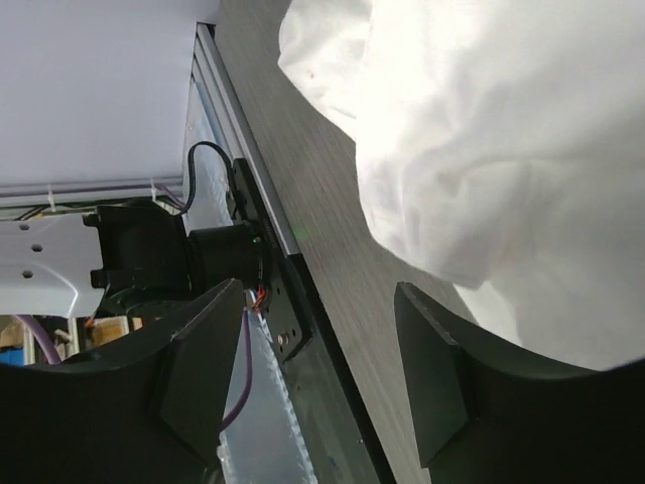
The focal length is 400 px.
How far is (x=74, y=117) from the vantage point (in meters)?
0.524

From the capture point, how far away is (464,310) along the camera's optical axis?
17.3 centimetres

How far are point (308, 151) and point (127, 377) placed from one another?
0.232m

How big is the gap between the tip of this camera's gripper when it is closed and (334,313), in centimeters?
13.4

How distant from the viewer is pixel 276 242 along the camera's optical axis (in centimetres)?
34.3

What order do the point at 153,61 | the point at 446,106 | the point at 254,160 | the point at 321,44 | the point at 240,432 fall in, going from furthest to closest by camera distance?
the point at 240,432 > the point at 153,61 > the point at 254,160 > the point at 321,44 > the point at 446,106

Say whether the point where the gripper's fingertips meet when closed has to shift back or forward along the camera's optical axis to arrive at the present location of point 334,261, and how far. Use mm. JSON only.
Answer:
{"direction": "forward", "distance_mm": 120}

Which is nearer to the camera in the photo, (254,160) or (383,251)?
(383,251)

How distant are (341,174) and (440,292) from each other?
0.327ft

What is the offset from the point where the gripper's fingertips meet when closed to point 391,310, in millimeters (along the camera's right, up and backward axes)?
(40, -20, -71)

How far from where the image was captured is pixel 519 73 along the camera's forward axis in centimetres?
13.5

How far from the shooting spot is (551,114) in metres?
0.127

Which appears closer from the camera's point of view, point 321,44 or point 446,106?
point 446,106

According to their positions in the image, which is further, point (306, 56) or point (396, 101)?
point (306, 56)

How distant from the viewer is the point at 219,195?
477mm

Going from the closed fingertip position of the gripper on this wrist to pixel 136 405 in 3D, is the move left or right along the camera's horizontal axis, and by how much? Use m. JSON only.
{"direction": "left", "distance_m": 0.028}

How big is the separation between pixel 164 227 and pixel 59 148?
0.360 meters

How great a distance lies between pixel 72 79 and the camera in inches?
19.11

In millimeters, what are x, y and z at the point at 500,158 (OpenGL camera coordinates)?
(65, 31, -146)

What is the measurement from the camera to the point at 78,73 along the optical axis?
484mm

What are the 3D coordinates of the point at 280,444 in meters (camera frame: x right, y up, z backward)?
(-0.046, -0.214, -0.415)

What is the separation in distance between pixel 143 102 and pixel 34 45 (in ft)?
0.440

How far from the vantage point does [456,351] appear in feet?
0.264

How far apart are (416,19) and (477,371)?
153 mm

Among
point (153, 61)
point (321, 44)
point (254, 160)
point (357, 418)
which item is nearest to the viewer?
point (321, 44)

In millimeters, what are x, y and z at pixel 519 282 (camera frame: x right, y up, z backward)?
(73, -15, -147)
